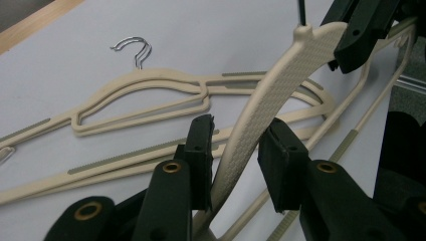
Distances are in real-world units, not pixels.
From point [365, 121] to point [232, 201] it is 0.168 metres.
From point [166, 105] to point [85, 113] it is 0.095 metres.
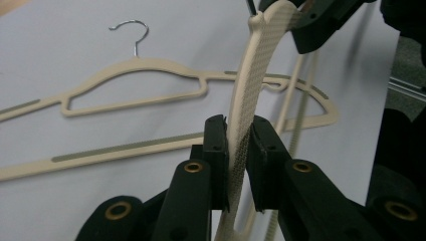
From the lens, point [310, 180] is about 0.064 metres away.
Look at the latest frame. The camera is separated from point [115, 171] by 0.195 metres.
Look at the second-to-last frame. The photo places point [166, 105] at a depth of 0.256 metres.
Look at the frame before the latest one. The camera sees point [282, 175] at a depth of 0.075 metres.
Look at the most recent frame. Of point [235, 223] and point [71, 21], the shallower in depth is point [235, 223].
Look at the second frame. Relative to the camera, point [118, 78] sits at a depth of 0.252 metres.
